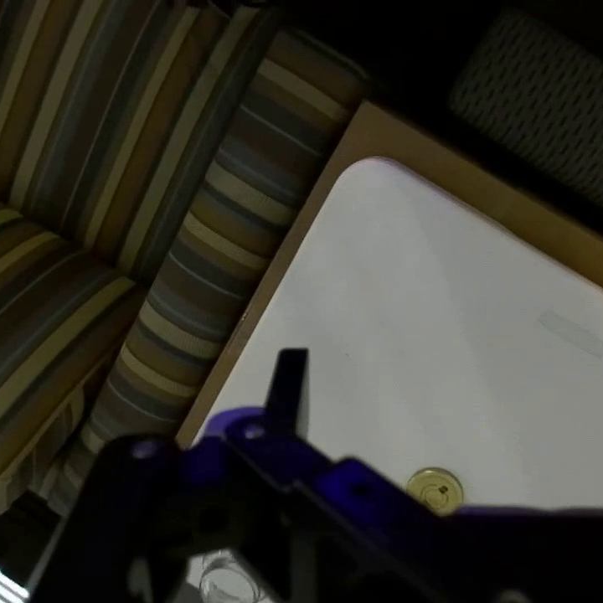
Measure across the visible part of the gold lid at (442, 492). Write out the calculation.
Physical span ≈ 6.3 cm
Edge pixels: (415, 473), (459, 504)
Apparent span = √((459 - 415)² + (504 - 473)²) = 54 px
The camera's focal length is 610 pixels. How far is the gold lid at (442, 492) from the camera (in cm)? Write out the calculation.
Depth = focal length × physical span / apparent span = 610 × 6.3 / 54 = 71.2 cm
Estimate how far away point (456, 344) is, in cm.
67.8
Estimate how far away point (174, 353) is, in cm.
79.0
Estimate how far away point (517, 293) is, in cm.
65.5
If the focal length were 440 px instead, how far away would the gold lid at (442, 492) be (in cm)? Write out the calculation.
Depth = focal length × physical span / apparent span = 440 × 6.3 / 54 = 51.3 cm
